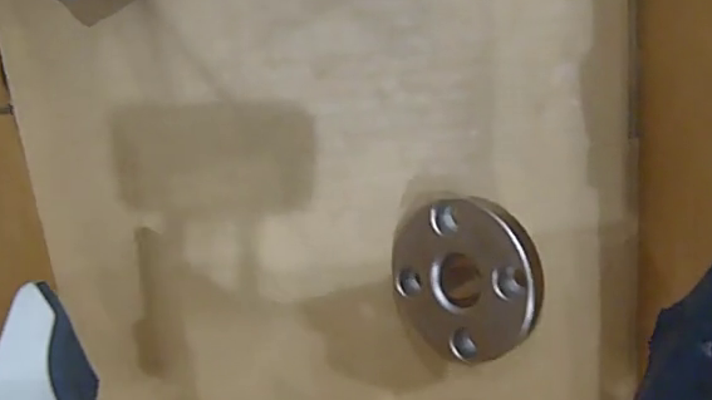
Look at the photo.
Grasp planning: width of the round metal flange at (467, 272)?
~0.053 meters
